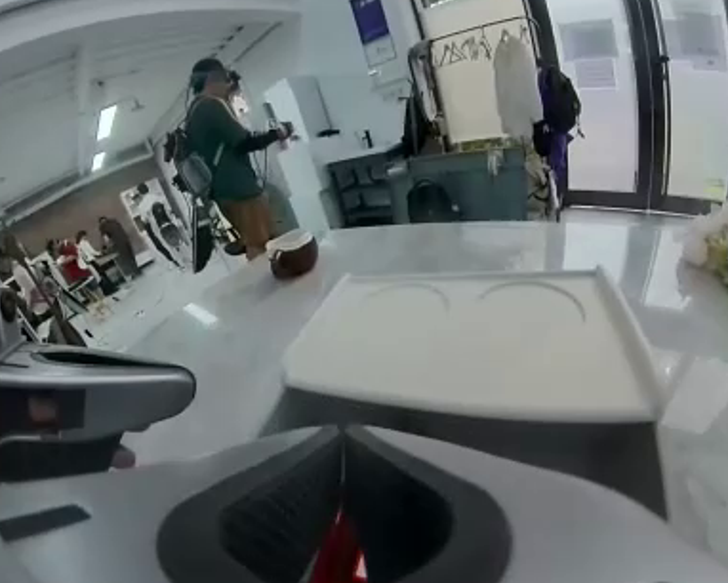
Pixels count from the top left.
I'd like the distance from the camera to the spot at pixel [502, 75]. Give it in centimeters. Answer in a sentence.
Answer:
Seen from the camera, the spot at pixel [502, 75] lies at a depth of 176.0 centimeters.
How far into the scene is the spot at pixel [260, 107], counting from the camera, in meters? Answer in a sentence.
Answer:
In camera coordinates, the spot at pixel [260, 107] has a depth of 2.749 meters.
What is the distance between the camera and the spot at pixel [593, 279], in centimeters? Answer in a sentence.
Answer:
The camera is separated from the spot at pixel [593, 279] by 20.6 centimeters.
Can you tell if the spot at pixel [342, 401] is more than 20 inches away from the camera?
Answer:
no
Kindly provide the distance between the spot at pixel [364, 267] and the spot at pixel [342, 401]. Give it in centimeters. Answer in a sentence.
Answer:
The 3D distance between the spot at pixel [364, 267] and the spot at pixel [342, 401] comes to 33.1 centimeters.
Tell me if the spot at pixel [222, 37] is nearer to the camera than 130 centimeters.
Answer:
no
